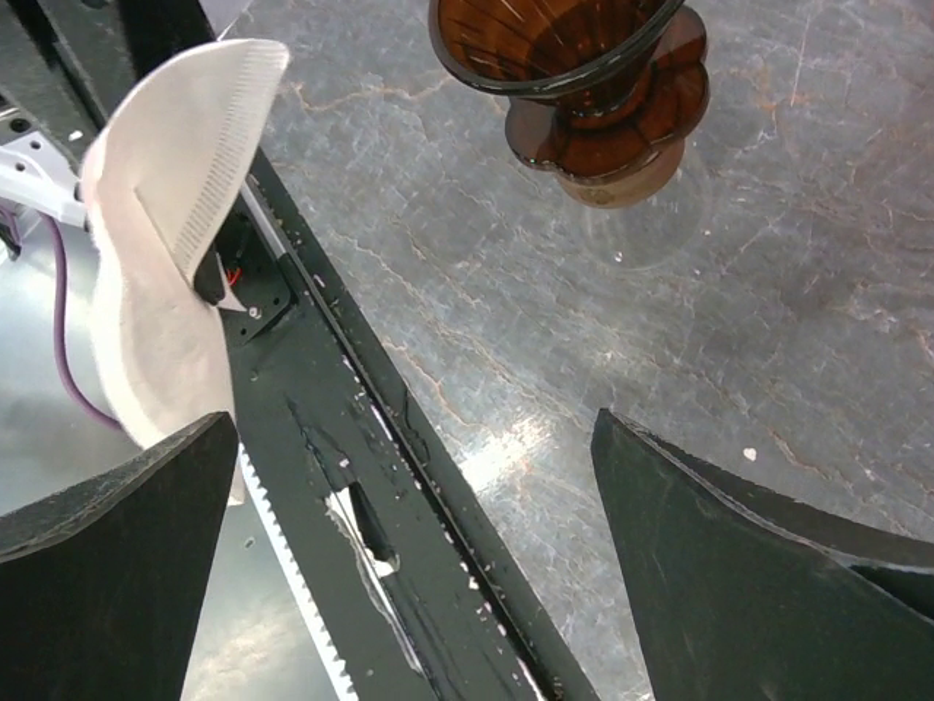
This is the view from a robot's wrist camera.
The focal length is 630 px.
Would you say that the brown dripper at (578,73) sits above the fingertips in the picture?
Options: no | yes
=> yes
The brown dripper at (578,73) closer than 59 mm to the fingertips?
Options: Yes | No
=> No
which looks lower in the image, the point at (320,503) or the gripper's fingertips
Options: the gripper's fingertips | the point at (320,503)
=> the point at (320,503)
